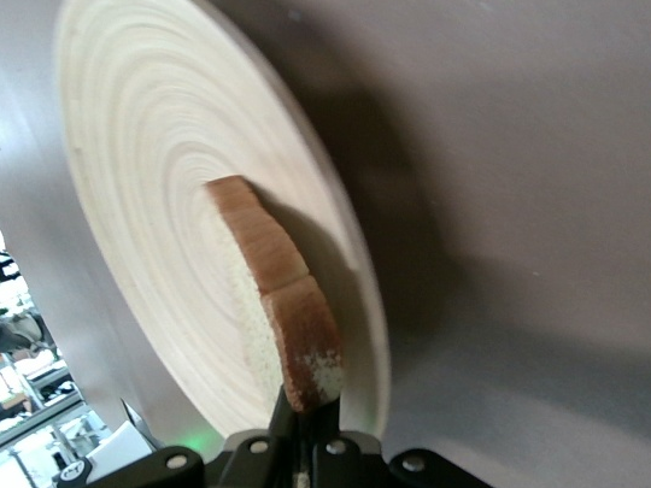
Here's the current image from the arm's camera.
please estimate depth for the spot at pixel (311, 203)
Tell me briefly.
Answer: The spot at pixel (311, 203) sits 17.8 cm from the camera.
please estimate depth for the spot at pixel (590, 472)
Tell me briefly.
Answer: The spot at pixel (590, 472) sits 17.9 cm from the camera.
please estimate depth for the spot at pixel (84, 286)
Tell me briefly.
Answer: The spot at pixel (84, 286) sits 73.8 cm from the camera.
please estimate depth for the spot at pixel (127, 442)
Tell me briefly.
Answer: The spot at pixel (127, 442) sits 80.7 cm from the camera.
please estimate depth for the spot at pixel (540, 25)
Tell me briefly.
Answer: The spot at pixel (540, 25) sits 13.3 cm from the camera.
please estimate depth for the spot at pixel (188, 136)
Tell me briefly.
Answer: The spot at pixel (188, 136) sits 26.4 cm from the camera.
